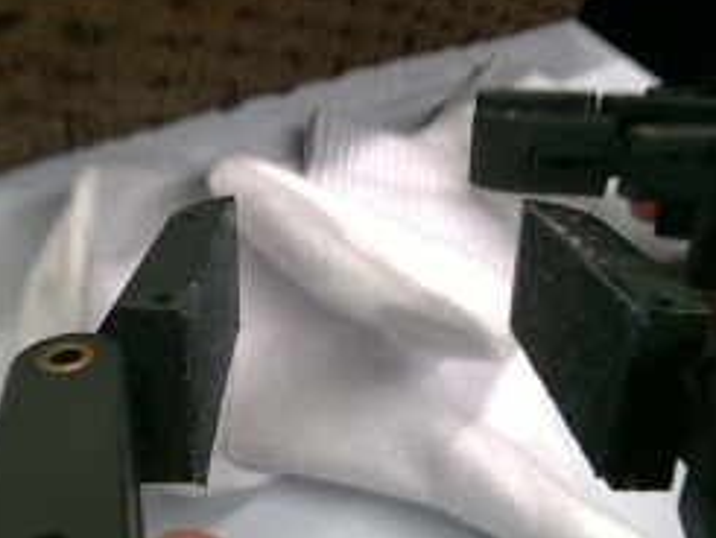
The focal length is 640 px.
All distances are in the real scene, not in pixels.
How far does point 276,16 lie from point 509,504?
14.5 centimetres

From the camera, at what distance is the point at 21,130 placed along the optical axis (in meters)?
0.142

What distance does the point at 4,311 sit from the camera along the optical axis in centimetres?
12.6

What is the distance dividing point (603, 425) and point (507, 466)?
0.060m

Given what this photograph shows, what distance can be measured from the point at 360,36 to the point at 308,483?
0.164m

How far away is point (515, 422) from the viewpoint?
0.163 m

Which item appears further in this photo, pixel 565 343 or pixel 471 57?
pixel 471 57

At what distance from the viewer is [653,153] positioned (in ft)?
0.560

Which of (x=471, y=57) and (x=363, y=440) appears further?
(x=471, y=57)

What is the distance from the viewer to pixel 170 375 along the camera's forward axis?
2.85 inches

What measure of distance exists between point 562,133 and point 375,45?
0.305 feet

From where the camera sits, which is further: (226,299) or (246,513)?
(246,513)

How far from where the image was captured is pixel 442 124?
236 millimetres

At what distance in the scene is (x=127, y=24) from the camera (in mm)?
145

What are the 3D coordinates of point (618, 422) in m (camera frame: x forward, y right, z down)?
(0.078, 0.031, 0.018)

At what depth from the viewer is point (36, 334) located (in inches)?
4.78

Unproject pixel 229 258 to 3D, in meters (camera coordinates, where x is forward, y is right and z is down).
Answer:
(0.101, -0.021, -0.002)

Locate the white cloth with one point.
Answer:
(384, 328)
